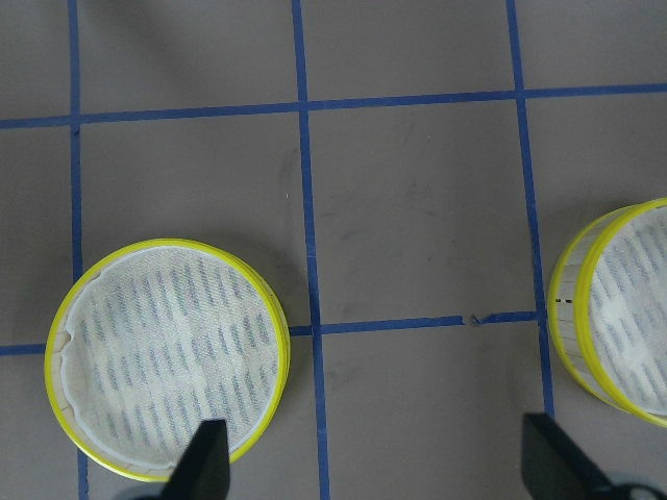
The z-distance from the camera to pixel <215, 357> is 47.4 cm.
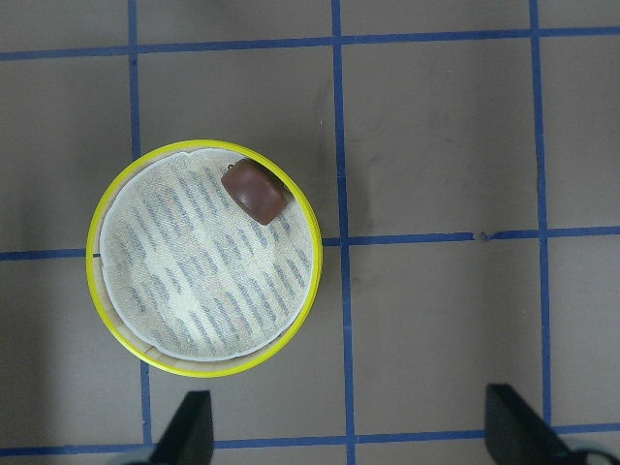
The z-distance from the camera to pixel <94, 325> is 53.7 cm.
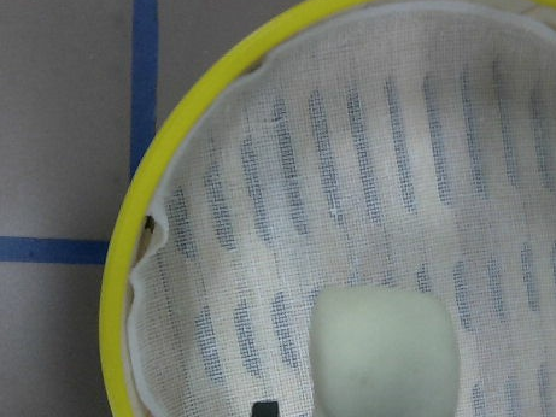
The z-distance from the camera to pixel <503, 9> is 19.2 cm.
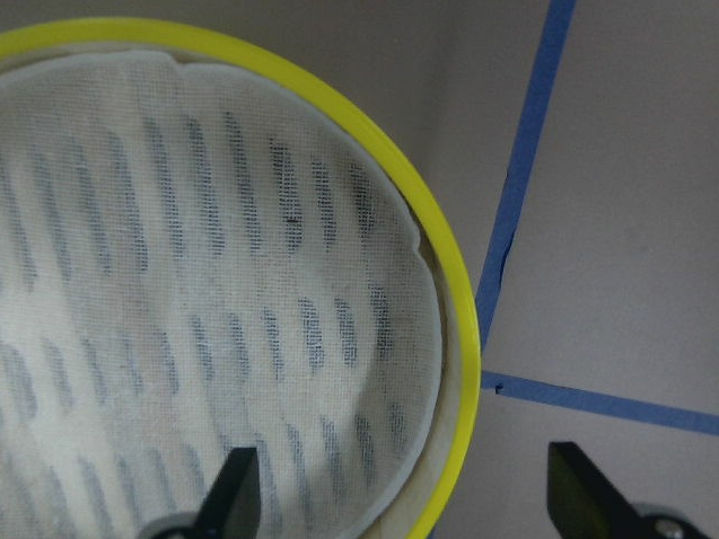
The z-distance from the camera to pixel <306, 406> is 20.9 cm.
